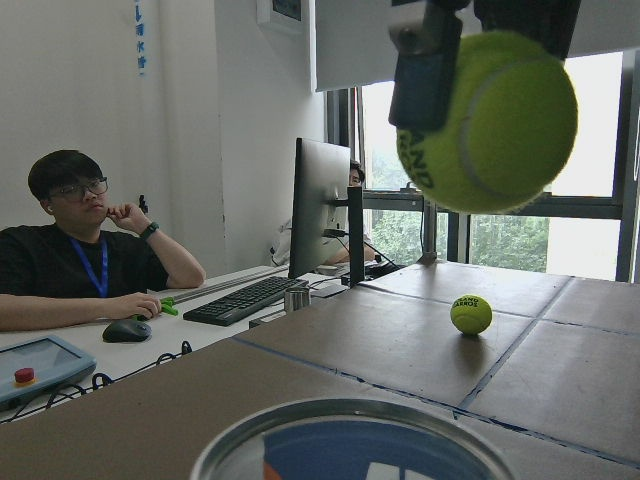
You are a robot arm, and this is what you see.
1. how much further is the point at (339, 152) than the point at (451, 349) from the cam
Estimated 57.5 centimeters.
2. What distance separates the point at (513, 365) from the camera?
Depth: 66.5 centimeters.
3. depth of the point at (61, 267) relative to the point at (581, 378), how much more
65.9 centimeters, approximately.
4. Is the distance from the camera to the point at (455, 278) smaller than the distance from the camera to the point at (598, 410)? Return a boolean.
false
